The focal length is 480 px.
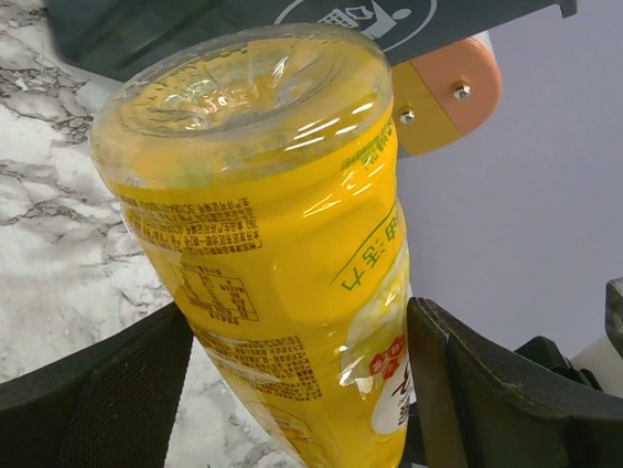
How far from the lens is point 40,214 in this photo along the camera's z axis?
0.33 meters

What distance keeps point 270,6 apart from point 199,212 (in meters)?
0.29

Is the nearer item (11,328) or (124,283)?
(11,328)

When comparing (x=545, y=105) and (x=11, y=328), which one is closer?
(x=11, y=328)

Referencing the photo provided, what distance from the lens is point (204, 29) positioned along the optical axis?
0.35 metres

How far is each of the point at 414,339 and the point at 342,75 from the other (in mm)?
74

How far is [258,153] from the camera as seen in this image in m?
0.08

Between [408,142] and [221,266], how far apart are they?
2.056ft

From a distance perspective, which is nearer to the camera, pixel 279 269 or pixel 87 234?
pixel 279 269

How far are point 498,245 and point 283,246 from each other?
0.79 m

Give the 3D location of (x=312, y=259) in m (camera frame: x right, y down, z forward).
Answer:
(0.000, 0.005, 0.097)

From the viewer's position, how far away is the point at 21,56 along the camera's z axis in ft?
1.15

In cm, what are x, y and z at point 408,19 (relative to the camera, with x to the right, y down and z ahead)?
(7.7, -17.0, 38.1)

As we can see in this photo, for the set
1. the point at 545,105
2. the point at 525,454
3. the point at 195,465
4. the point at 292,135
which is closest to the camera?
the point at 525,454

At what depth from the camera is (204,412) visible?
404 mm

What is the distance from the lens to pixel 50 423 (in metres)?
0.07

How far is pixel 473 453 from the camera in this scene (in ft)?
0.27

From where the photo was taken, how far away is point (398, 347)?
133 mm

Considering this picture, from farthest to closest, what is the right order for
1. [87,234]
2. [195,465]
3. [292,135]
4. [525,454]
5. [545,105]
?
[545,105], [195,465], [87,234], [292,135], [525,454]

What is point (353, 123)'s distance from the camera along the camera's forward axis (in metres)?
0.09

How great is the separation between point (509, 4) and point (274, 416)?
39.0 centimetres

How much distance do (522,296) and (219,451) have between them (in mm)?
577

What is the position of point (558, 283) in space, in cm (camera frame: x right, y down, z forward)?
(39.8, 7.9, 75.4)
